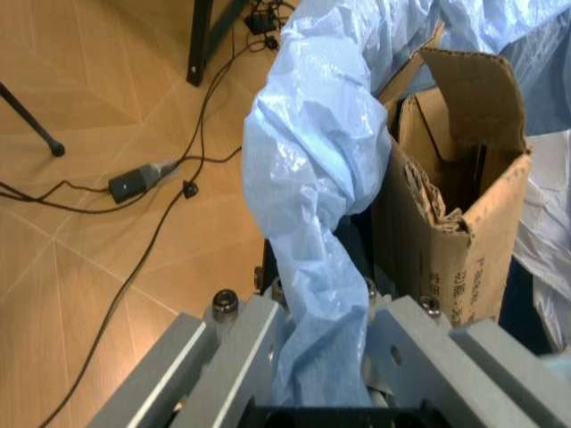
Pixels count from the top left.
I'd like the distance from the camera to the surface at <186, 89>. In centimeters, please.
approximately 112.5 centimeters
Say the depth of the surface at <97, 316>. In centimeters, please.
approximately 70.4 centimeters
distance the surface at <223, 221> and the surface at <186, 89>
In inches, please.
approximately 18.3 inches
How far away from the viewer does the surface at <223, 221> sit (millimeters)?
approximately 940 millimeters
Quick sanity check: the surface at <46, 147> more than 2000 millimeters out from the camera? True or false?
false
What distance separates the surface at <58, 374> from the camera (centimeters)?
approximately 63.4 centimeters
